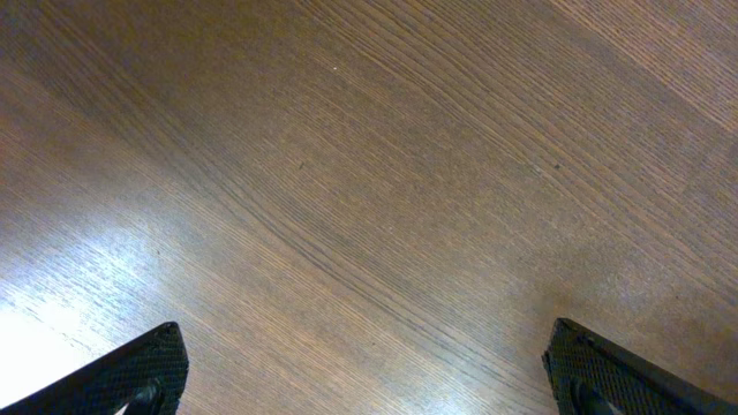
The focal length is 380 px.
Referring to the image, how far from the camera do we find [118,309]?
1.119 ft

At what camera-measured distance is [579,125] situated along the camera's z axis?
281mm

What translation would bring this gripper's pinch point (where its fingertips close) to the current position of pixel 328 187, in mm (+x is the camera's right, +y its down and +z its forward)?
(-34, -51, 210)

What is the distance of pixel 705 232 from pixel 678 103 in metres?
0.101

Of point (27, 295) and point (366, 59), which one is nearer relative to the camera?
point (366, 59)

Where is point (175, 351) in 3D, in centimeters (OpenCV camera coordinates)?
(-4.8, 3.5, 9.1)

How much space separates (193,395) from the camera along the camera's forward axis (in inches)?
13.74

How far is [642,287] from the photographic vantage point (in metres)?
0.296

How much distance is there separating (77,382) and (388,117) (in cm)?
25.8

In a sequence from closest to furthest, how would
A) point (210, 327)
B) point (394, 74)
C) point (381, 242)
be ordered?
point (394, 74)
point (381, 242)
point (210, 327)

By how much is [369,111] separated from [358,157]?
3.7 cm

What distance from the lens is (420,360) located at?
322mm

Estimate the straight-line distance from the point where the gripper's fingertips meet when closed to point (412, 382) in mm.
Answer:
262

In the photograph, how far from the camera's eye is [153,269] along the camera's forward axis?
0.331 metres

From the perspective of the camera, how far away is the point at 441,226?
302 mm

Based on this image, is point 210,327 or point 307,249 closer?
point 307,249

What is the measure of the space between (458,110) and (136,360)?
26.3 cm

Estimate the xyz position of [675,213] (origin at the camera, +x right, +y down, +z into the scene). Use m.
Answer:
(0.234, 0.004, 0.285)

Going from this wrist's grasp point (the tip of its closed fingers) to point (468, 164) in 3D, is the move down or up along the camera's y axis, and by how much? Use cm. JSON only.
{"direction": "up", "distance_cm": 6.8}

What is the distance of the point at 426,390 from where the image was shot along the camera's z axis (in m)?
0.327

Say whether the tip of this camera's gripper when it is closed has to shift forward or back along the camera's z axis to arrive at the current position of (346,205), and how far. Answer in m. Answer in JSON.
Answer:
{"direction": "forward", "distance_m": 0.211}

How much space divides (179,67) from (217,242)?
0.482ft

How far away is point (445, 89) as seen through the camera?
285mm

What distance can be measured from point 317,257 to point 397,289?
7.2 cm

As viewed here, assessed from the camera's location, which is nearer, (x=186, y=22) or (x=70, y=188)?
(x=186, y=22)

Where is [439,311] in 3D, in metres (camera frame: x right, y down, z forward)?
(0.058, 0.087, 0.314)

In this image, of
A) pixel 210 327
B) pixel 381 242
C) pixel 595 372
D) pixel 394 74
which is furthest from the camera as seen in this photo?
pixel 210 327
